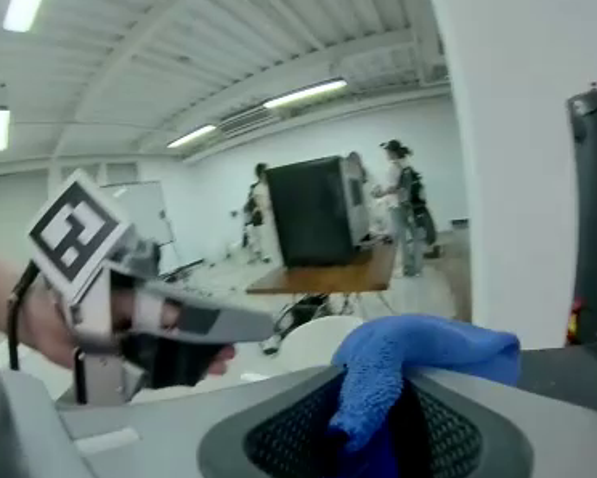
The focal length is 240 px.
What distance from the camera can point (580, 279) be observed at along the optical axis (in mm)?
473

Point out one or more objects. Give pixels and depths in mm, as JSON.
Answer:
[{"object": "blue cloth", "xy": [392, 385], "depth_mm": 79}]

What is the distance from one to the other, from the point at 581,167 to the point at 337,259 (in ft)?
3.432

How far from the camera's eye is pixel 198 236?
562.1cm

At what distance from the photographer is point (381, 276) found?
0.864 m

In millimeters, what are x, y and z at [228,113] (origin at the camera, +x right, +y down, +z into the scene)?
(-1315, -2191, 4190)

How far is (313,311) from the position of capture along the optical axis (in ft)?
6.805

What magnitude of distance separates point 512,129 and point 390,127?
3943 mm

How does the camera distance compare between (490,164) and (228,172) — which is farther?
(228,172)

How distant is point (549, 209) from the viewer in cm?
34.7

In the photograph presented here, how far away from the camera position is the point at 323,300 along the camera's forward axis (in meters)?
2.184

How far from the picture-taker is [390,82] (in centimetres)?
335.5

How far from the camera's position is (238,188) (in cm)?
517.3

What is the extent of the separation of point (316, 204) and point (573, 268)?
960 millimetres

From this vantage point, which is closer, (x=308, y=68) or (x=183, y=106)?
(x=308, y=68)

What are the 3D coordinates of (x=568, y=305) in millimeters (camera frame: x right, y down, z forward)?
(659, 171, 347)

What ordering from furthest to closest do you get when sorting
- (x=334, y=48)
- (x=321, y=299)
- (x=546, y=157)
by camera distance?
(x=334, y=48) > (x=321, y=299) > (x=546, y=157)

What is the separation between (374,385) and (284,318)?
7.504ft
